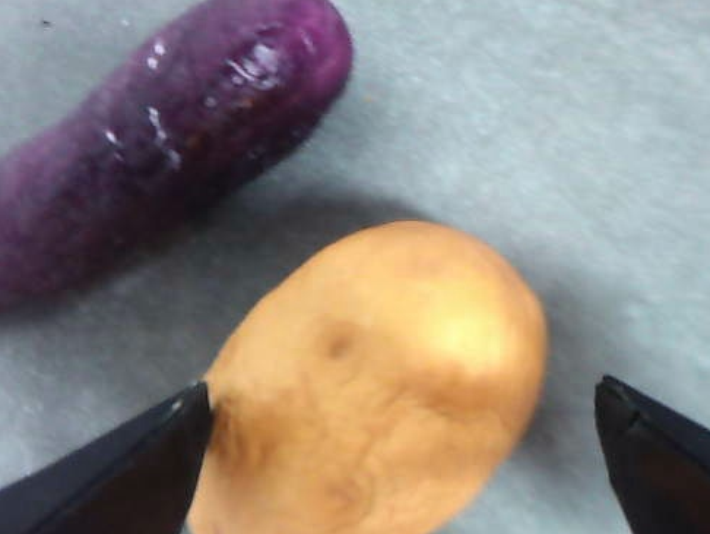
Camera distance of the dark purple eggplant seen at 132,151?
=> Roughly 173 mm.
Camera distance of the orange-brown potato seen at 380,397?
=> Roughly 129 mm.
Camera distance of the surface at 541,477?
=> Roughly 170 mm.
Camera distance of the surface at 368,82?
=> Roughly 198 mm.
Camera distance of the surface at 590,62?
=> Roughly 182 mm.
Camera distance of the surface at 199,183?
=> Roughly 181 mm.
